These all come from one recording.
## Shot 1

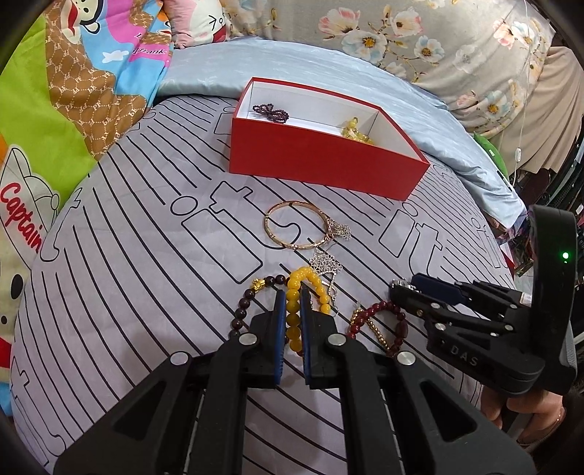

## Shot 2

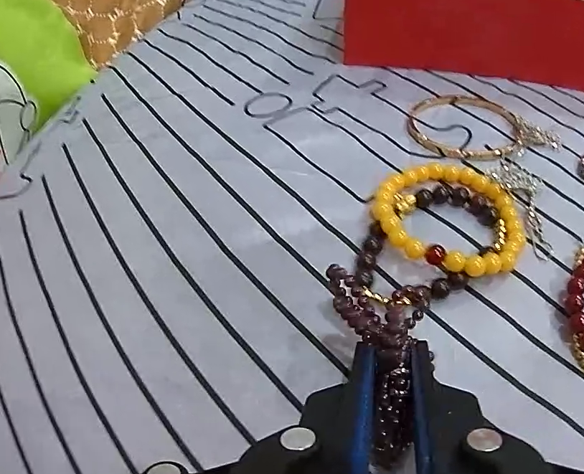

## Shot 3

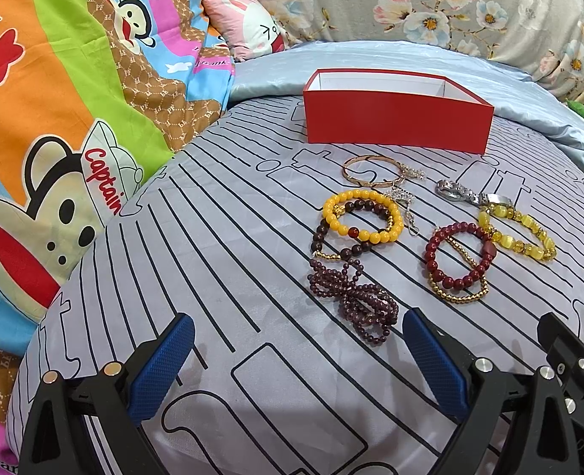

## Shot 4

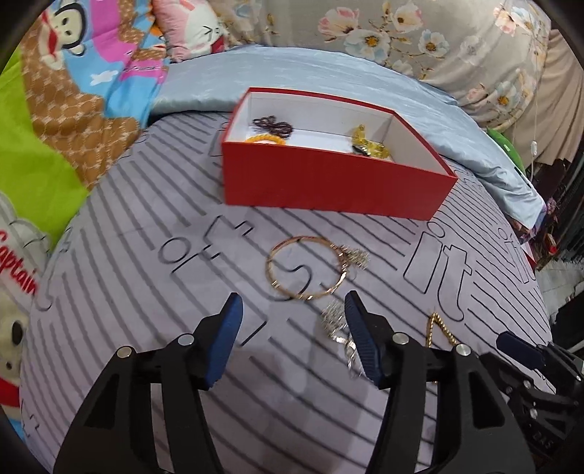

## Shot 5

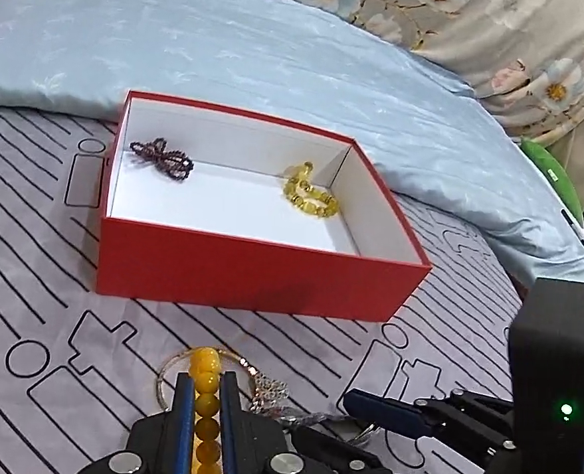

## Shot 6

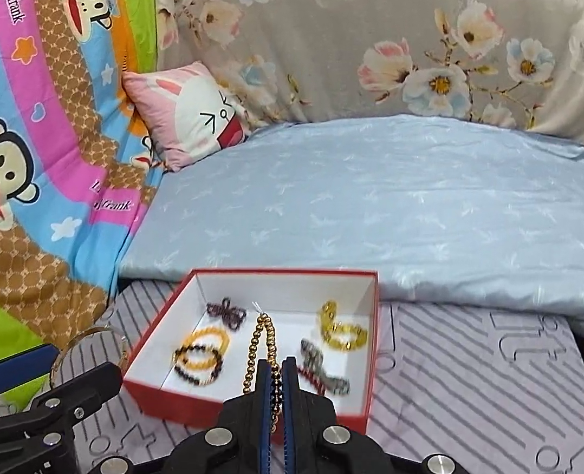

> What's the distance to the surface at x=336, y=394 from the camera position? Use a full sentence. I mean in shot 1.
Looking through the camera, the surface at x=336, y=394 is about 0.13 m away.
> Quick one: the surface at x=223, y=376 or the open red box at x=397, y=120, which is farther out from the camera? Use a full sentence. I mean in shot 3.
Of the pair the open red box at x=397, y=120 and the surface at x=223, y=376, the one farther out is the open red box at x=397, y=120.
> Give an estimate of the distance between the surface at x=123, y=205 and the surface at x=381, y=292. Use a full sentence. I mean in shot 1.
The surface at x=123, y=205 and the surface at x=381, y=292 sit about 0.26 m from each other.
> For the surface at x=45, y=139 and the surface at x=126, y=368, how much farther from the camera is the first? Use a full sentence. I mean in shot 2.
Subtracting the depth of the surface at x=126, y=368 from that of the surface at x=45, y=139 gives 0.10 m.
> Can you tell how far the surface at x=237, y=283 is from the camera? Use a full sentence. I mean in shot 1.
From the lens, the surface at x=237, y=283 is about 0.16 m away.
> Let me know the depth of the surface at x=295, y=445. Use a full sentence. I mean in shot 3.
The estimated depth of the surface at x=295, y=445 from the camera is 0.09 m.
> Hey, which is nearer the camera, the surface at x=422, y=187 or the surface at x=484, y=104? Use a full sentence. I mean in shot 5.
When the surface at x=422, y=187 and the surface at x=484, y=104 are compared by distance to the camera, the closer is the surface at x=422, y=187.
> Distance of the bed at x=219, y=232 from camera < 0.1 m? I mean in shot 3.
No
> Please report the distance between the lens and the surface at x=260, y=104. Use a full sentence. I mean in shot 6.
The surface at x=260, y=104 lies at roughly 1.13 m from the camera.
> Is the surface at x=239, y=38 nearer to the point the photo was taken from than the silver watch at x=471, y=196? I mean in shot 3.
No
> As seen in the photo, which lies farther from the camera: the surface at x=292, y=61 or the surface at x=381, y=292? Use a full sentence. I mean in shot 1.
Given the surface at x=292, y=61 and the surface at x=381, y=292, the farther one from the lens is the surface at x=292, y=61.
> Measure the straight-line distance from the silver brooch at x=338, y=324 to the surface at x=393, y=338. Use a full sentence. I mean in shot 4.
The segment joining the silver brooch at x=338, y=324 and the surface at x=393, y=338 has a length of 0.08 m.
